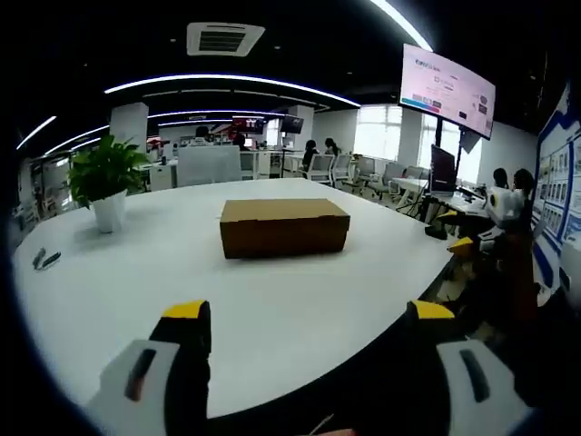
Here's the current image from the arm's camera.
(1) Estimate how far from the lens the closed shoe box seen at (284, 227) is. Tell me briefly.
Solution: 0.41 m.
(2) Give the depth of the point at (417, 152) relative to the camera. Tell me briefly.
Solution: 4.26 m or so.
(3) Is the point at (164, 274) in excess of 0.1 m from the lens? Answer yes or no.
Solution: yes
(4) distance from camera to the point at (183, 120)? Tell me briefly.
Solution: About 4.67 m.
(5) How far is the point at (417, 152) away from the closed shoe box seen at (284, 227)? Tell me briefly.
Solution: Approximately 5.26 m.
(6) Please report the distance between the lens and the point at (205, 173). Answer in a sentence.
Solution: I'd say 1.14 m.
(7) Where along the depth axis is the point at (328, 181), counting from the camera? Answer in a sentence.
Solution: I'd estimate 3.43 m.
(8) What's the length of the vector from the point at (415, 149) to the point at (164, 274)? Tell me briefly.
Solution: Best guess: 5.53 m.
